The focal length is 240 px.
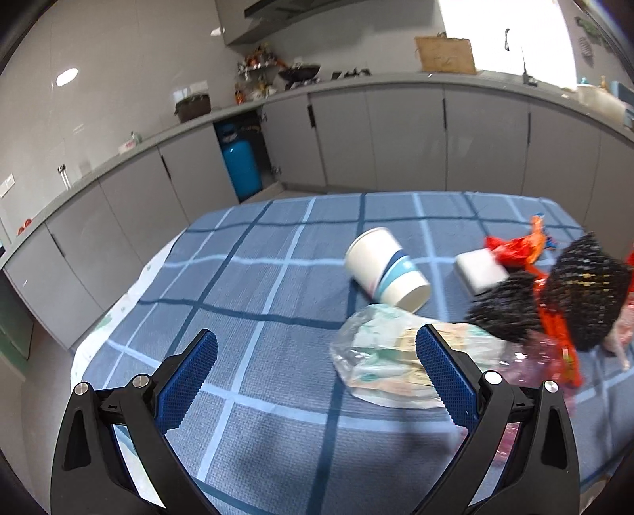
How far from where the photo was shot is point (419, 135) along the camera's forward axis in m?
1.052

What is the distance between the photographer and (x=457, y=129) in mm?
904

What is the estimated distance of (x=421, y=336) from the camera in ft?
0.352

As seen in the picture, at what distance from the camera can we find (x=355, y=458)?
0.479 ft

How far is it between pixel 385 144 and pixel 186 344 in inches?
52.05

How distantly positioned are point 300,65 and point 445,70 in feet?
3.182

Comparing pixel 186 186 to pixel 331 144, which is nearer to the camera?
pixel 186 186

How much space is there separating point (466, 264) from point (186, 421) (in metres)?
0.359

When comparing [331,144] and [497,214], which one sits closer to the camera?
[497,214]

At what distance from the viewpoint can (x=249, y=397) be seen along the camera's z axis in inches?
8.20

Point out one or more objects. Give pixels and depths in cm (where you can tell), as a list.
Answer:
- clear packet (380, 357)
- table (258, 277): 34.9 cm

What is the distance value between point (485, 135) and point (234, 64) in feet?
7.083

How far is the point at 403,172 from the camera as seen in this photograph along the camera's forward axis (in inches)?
49.31

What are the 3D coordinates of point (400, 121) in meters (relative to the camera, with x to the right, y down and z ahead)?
(0.446, -0.717, 1.066)

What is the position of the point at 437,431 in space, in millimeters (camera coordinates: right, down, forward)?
(101, 140, 146)

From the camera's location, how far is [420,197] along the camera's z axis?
43.5 cm

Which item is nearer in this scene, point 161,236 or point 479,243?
point 479,243

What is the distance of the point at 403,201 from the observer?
17.12 inches
